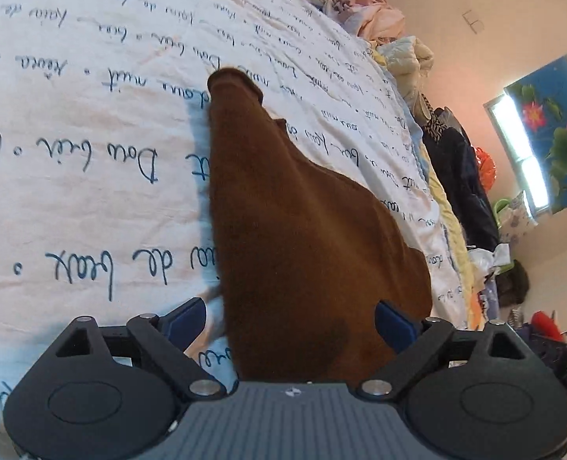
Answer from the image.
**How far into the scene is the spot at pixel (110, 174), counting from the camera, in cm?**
14 centimetres

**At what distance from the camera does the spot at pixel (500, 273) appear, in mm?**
2091 millimetres

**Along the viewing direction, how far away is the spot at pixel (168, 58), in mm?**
209 millimetres

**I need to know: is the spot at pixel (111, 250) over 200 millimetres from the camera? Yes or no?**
no

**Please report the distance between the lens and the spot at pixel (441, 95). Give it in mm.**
1765 millimetres

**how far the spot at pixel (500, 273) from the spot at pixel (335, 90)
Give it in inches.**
101 inches

